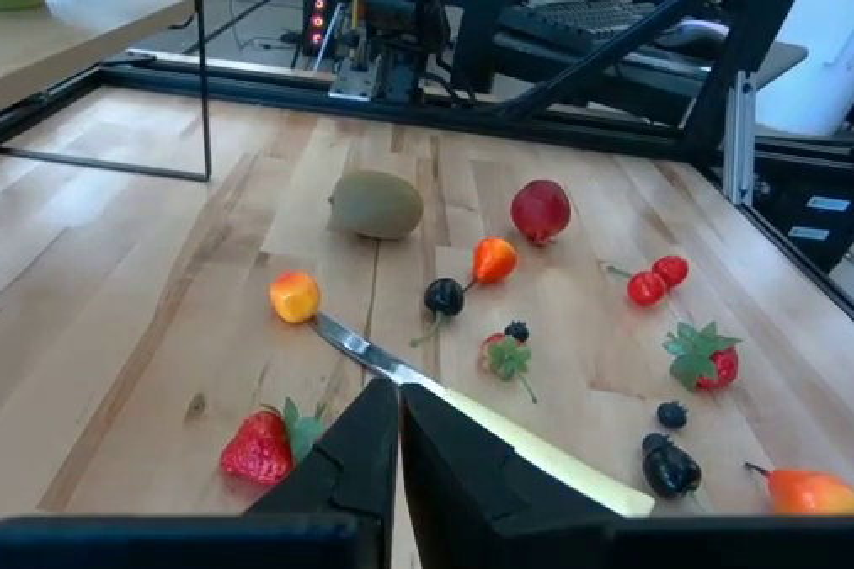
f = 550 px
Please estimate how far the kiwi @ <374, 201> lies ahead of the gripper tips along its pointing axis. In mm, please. 316 mm
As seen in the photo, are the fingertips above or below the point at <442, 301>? below
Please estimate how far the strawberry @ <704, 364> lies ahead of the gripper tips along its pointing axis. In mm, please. 193 mm
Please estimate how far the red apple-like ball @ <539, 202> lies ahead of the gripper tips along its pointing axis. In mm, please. 344 mm
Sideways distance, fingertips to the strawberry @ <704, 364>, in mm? 199 mm right
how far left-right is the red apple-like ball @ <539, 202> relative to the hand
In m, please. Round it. 0.14 m right
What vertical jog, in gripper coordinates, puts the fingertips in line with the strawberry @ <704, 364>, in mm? 85 mm down
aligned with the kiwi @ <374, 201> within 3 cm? yes
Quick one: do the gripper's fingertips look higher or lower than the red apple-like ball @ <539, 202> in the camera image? lower
